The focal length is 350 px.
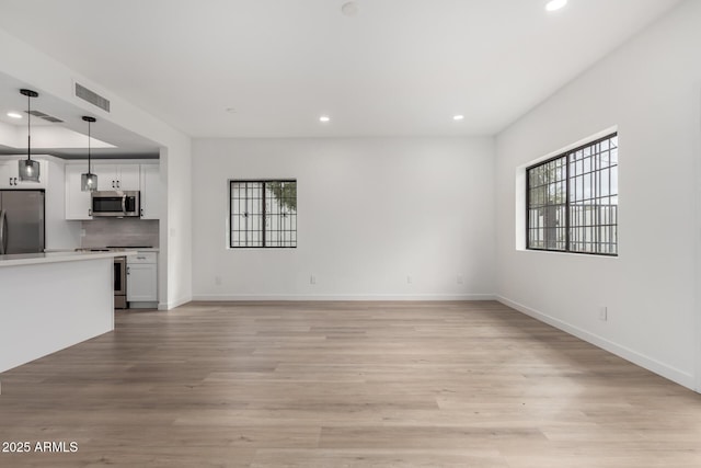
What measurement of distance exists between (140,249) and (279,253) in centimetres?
216

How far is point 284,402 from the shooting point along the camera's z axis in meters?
2.33

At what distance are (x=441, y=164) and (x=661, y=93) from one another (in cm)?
345

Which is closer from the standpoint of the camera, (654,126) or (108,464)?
(108,464)

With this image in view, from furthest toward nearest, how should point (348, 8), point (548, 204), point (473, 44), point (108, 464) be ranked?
point (548, 204) > point (473, 44) > point (348, 8) > point (108, 464)

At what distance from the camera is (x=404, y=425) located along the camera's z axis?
2.04 m

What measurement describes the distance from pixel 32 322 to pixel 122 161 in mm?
3380

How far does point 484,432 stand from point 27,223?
684 centimetres

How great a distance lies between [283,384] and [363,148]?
4463 millimetres

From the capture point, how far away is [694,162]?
2.50 m

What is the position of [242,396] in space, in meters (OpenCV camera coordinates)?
(-0.75, 1.13, 2.44)

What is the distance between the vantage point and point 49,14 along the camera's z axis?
2699 millimetres

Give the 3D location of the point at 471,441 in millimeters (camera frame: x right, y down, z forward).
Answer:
(653, 1116, 1888)

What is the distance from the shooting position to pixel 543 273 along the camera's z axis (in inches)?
181

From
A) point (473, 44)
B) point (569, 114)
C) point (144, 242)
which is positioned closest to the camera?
point (473, 44)

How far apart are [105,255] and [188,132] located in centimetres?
282

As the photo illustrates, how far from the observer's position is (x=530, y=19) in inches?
109

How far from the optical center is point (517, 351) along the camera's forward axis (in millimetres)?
3383

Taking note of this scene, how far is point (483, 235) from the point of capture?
6117mm

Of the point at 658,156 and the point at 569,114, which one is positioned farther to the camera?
the point at 569,114

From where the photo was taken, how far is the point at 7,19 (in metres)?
2.74

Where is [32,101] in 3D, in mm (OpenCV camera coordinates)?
(-3204, -1335, 3525)

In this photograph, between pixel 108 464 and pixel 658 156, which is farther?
pixel 658 156
